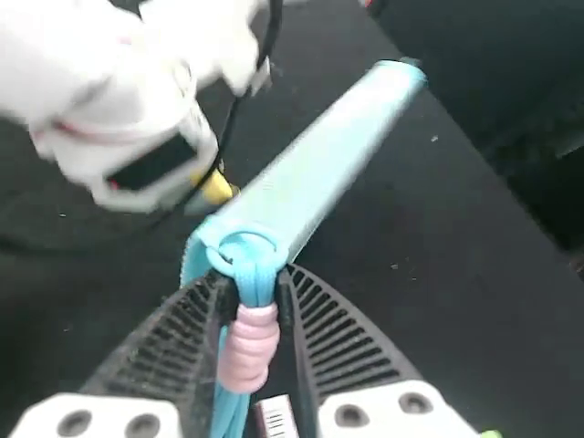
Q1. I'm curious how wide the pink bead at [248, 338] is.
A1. To grasp the pink bead at [248, 338], the gripper must open about 1.6 centimetres.

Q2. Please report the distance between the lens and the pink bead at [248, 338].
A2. Seen from the camera, the pink bead at [248, 338] lies at a depth of 12.1 centimetres.

